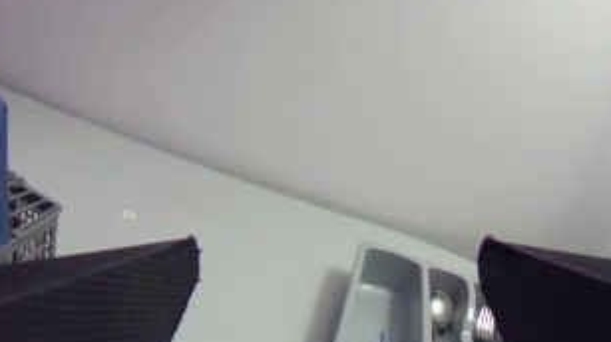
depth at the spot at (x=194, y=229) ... 593 millimeters.
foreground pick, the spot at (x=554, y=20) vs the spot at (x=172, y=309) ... The spot at (x=172, y=309).
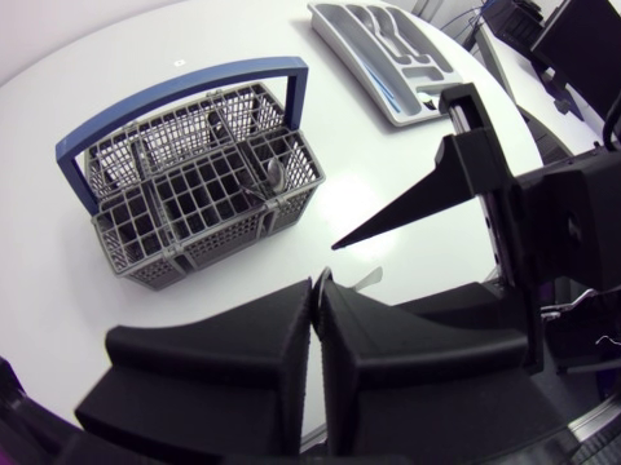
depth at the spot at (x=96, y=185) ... 227 millimeters.
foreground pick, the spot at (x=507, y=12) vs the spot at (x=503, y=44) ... The spot at (x=507, y=12).
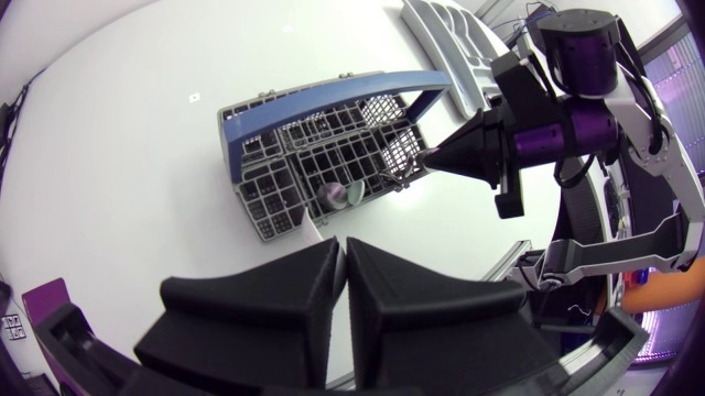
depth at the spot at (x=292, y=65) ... 414 millimeters.
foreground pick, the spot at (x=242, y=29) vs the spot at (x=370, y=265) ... The spot at (x=370, y=265).
